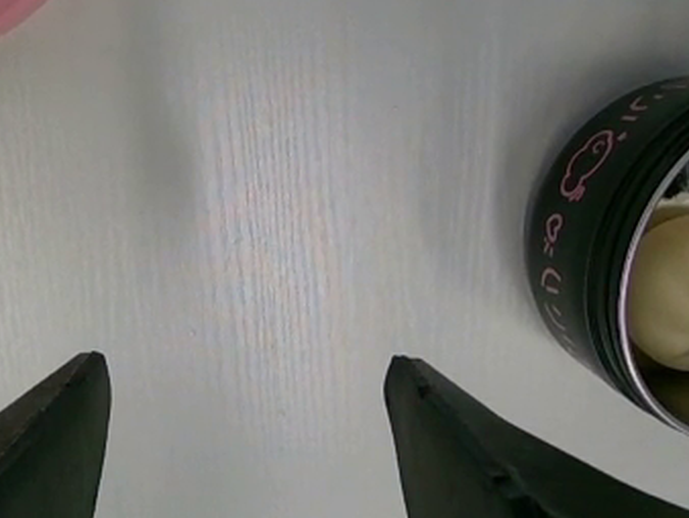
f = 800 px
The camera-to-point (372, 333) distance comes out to 29.9 centimeters.
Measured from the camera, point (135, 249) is 26.7 centimeters away.
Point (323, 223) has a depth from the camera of 28.3 centimeters.
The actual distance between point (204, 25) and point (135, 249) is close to 7.8 centimeters.
